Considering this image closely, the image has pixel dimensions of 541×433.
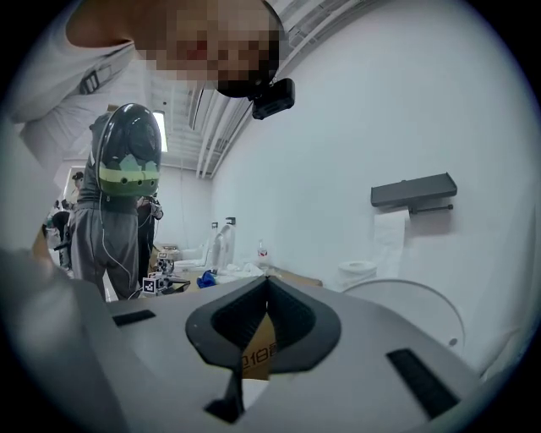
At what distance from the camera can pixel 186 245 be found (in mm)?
2854

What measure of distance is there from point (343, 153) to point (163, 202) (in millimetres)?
3869

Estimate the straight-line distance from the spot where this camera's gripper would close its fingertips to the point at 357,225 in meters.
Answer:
0.501

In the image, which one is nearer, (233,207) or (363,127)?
(363,127)

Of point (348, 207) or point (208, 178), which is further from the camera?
point (208, 178)

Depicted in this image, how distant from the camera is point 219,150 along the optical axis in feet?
7.973

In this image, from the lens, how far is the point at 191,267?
1.537m

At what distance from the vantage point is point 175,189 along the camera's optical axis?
296.8 cm

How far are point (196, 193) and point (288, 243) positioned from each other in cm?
335.8

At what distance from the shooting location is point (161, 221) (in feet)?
8.760

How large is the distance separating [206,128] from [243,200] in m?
1.460

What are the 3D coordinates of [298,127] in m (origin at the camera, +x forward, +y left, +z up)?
(0.790, -0.190, 0.600)

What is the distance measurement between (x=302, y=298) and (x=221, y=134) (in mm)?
2570

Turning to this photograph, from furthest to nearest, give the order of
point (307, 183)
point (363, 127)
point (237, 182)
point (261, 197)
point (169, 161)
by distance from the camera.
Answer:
point (169, 161), point (237, 182), point (261, 197), point (307, 183), point (363, 127)

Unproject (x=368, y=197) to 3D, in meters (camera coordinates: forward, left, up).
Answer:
(0.429, -0.380, 0.061)

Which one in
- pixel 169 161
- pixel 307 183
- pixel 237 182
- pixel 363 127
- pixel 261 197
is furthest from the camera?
pixel 169 161

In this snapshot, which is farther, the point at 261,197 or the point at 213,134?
the point at 213,134

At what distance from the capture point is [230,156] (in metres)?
2.196

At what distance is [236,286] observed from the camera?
86 millimetres

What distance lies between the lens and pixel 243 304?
7.2cm

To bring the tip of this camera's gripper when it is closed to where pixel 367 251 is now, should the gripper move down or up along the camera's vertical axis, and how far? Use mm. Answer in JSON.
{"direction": "down", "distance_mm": 95}

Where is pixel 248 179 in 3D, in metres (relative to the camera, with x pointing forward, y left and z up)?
(1.420, 0.267, 0.380)

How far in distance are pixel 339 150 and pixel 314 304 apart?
674 millimetres

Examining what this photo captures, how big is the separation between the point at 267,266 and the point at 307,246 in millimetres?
349

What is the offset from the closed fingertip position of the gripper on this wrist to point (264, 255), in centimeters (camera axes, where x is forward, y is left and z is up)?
(72.2, 4.2, -23.1)

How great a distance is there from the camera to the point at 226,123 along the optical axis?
1745 millimetres

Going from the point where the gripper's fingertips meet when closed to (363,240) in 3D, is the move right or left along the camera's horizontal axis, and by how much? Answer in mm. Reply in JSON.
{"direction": "right", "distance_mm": 366}
